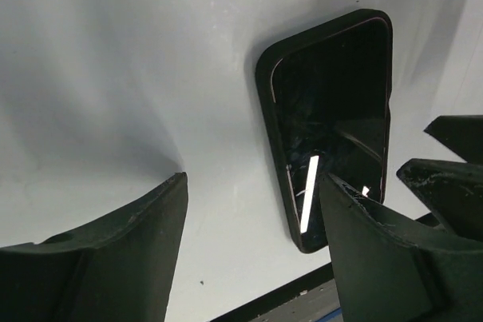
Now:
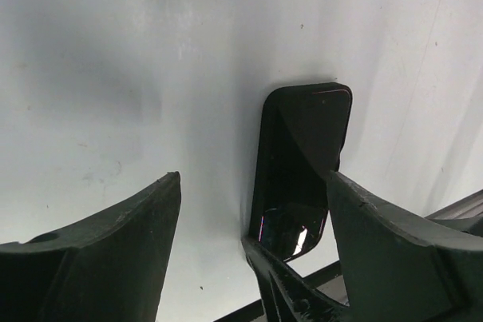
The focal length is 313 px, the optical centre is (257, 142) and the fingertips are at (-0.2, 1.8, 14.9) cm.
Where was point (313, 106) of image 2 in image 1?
[328, 56]
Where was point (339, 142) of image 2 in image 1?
[384, 88]
